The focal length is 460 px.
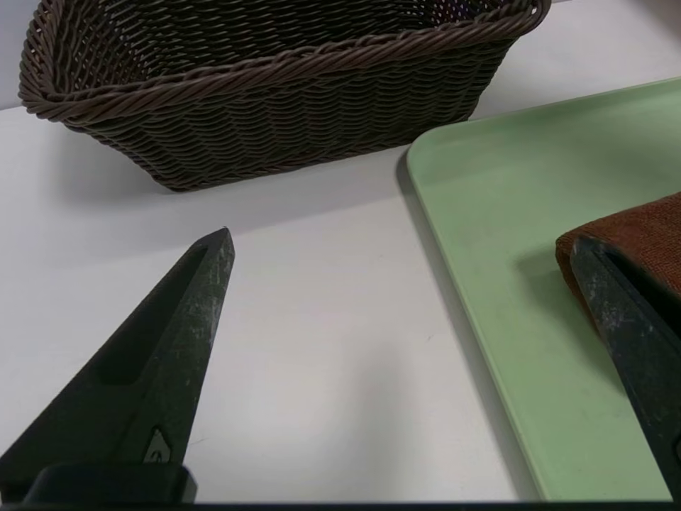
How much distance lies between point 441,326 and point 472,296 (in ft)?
0.08

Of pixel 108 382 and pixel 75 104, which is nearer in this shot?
pixel 108 382

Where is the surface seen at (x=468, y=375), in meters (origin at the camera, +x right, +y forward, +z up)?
(0.065, 0.227, -0.061)

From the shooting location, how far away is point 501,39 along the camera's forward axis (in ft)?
0.82

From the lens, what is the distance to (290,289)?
0.898 ft

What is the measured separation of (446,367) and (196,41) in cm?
33.8

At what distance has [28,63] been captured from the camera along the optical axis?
0.856ft

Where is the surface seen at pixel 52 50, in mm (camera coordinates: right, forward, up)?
(-166, 272, 118)

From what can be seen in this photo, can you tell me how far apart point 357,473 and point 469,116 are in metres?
0.25

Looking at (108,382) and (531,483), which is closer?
(108,382)

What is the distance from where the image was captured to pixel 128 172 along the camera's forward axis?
1.176 feet

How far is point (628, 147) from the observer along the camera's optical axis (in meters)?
0.30

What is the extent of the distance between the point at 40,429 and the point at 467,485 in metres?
0.18

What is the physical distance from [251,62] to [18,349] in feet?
0.69

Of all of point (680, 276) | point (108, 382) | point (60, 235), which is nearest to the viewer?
point (108, 382)

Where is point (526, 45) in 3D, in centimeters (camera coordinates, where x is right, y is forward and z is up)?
(16.7, 39.8, 18.7)

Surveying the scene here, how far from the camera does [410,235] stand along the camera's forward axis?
28.7 cm

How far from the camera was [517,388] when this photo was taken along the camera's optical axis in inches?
8.55

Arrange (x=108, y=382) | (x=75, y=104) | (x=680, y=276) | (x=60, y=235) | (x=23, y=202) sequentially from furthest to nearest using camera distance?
(x=23, y=202) > (x=60, y=235) > (x=75, y=104) > (x=680, y=276) > (x=108, y=382)

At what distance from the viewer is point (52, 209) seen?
34.3 centimetres

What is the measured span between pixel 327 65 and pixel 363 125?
74 millimetres

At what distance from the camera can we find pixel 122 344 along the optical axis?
0.268ft

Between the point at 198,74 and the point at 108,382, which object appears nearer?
the point at 108,382
